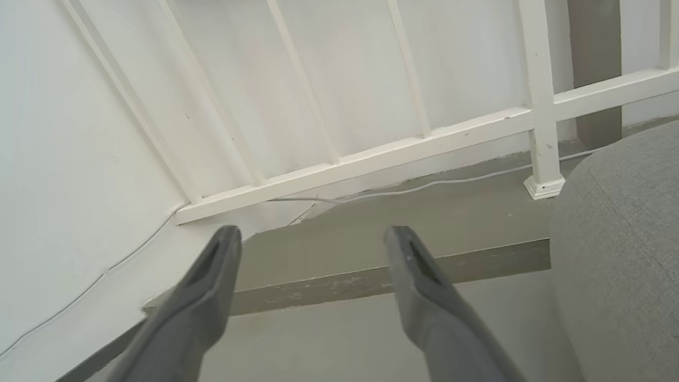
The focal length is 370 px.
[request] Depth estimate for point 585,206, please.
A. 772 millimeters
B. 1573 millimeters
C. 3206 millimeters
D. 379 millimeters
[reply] D
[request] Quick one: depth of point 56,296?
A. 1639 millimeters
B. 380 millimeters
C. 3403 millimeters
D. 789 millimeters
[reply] D
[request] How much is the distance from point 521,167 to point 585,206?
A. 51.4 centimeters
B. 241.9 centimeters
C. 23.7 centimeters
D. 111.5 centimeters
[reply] A
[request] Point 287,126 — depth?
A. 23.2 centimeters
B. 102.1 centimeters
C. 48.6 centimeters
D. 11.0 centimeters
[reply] B
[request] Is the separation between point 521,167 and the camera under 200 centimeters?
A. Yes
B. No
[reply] A
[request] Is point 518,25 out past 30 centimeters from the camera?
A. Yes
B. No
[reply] A
